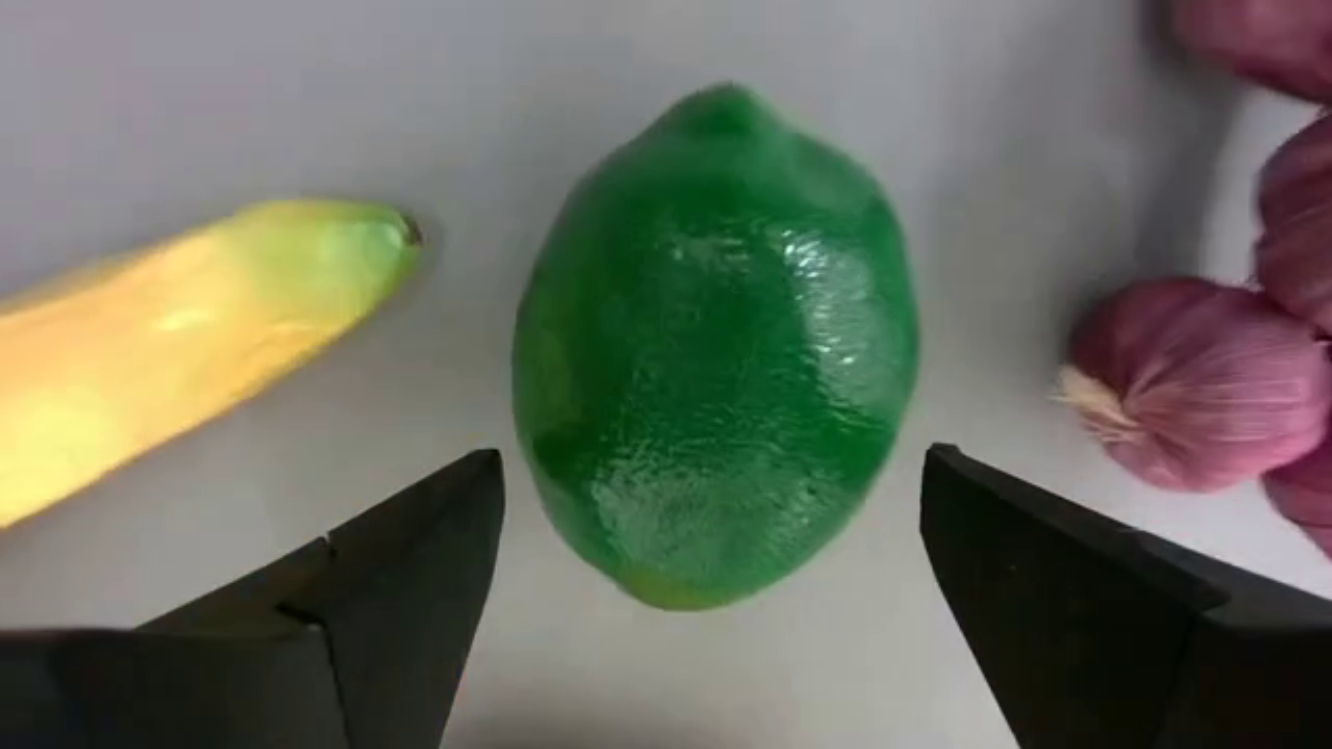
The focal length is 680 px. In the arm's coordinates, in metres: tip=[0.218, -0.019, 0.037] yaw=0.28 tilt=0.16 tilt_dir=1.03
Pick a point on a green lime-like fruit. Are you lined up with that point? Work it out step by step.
Green lime-like fruit: at (714, 344)
Spot straight below the gripper: (727, 486)
Offset right in the picture ~ -0.005 m
Offset up in the picture ~ 0.025 m
Picture right, in the arm's axes = (cos(yaw), sin(yaw)) = (cos(0.28), sin(0.28)) = (0.961, 0.276)
Picture up, in the arm's axes = (-sin(yaw), cos(yaw)) = (-0.276, 0.961)
Move = offset right * picture right + offset up * picture up = -0.005 * (0.961, 0.276) + 0.025 * (-0.276, 0.961) = (-0.012, 0.023) m
Target = tip + move = (0.218, -0.019) + (-0.012, 0.023) = (0.206, 0.004) m
Distance to move = sqrt((-0.012)**2 + 0.023**2) = 0.026 m
Lined up (within 0.02 m)? 0.026 >= 0.02, so no
